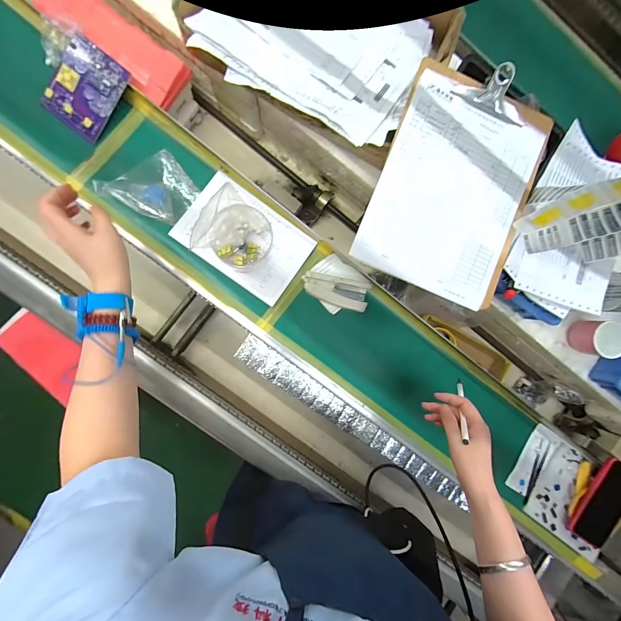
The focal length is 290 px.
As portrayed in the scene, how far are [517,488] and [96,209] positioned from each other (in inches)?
33.02

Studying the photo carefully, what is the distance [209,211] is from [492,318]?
1.747 ft

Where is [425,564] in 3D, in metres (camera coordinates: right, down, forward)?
(0.168, 0.370, 0.418)

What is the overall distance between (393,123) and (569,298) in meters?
0.375

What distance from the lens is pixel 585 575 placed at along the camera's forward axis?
1.935 feet

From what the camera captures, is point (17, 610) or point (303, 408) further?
point (303, 408)

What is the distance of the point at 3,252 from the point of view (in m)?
0.455

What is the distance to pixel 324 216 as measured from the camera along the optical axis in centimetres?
62.5

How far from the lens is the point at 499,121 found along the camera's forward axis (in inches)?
16.51

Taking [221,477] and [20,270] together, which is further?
[221,477]

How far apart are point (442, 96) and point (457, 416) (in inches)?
17.94

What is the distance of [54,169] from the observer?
48.1cm

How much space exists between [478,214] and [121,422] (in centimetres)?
53.5

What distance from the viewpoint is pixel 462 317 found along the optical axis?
1.905 feet

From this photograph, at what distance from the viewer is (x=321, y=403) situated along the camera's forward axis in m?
0.621

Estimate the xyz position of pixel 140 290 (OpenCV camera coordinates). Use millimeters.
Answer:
(-336, -39, 566)

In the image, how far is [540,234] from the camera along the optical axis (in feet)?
1.181

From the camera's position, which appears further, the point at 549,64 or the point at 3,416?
the point at 3,416

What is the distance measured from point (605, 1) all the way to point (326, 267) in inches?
22.36

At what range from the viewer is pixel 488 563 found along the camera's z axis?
33.3 centimetres

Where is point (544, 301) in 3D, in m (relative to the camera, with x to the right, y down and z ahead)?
(0.365, -0.015, 0.446)

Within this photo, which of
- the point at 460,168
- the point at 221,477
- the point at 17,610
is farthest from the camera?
the point at 221,477

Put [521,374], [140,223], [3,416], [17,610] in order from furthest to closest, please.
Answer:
[3,416] → [521,374] → [140,223] → [17,610]
